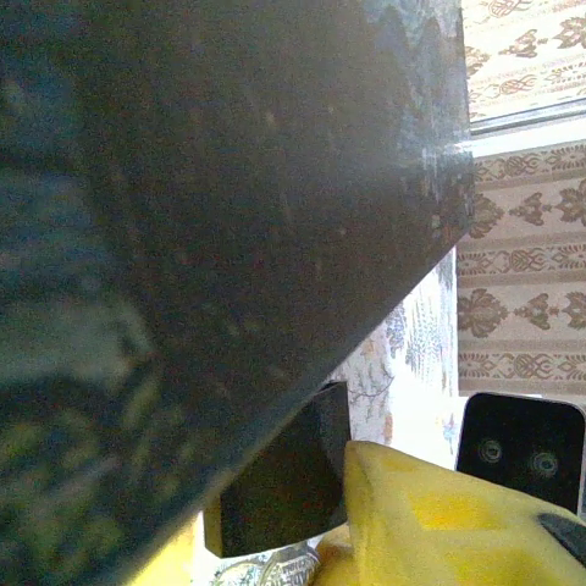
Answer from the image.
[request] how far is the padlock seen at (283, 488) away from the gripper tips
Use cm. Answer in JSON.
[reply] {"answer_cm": 0.7}
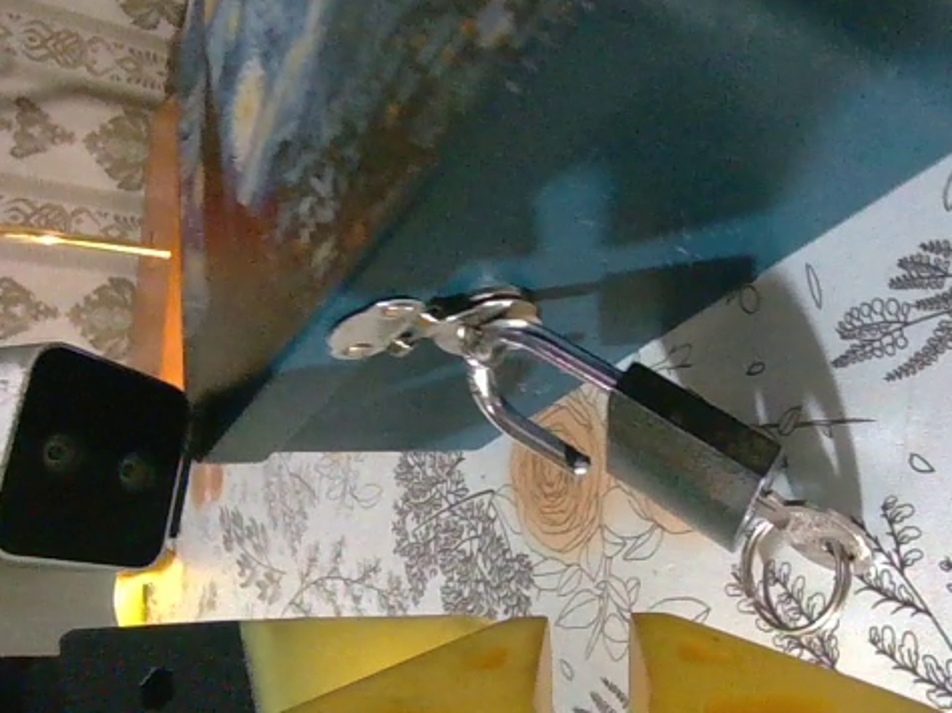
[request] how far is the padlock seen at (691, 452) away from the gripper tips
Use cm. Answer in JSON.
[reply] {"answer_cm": 4.2}
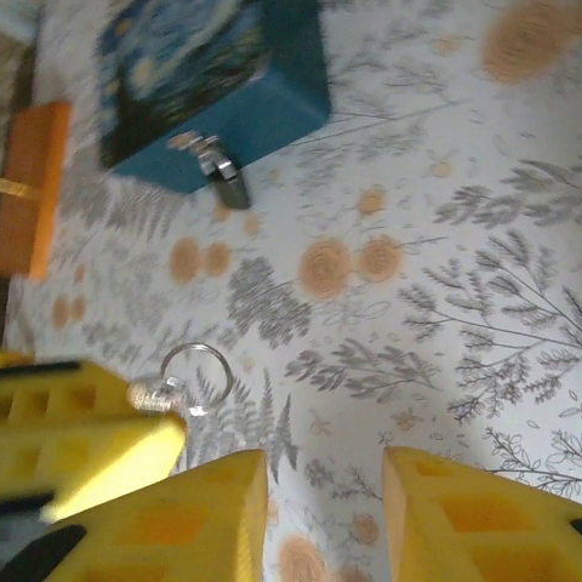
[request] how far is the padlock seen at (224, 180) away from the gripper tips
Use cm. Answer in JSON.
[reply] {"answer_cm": 28.4}
